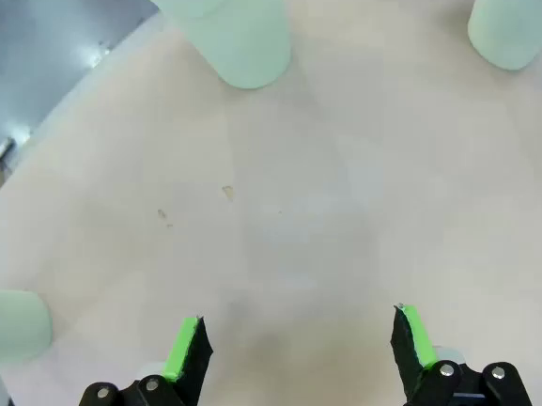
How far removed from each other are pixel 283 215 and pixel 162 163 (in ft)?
0.366

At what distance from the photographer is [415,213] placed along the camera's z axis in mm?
228

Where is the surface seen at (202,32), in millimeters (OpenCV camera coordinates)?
(-40, -100, 180)

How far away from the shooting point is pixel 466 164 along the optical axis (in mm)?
226

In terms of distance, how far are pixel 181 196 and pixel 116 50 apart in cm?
152.6

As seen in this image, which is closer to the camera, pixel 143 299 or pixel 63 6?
pixel 143 299

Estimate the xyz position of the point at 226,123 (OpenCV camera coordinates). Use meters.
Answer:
(-0.035, -0.064, 0.267)

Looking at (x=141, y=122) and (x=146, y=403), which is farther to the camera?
(x=141, y=122)

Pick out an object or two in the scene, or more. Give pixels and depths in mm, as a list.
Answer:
- edge tumbler (0, 326): 208 mm

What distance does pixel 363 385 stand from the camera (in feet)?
0.697

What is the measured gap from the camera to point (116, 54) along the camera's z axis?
4.633 ft

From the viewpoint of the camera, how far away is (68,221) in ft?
0.931

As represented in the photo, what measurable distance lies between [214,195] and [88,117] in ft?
0.545

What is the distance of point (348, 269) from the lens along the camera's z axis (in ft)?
0.755

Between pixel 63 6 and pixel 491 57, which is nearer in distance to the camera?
pixel 491 57

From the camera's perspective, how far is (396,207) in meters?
0.231

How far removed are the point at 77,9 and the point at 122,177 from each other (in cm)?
200.9

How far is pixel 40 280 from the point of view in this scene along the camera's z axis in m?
0.281
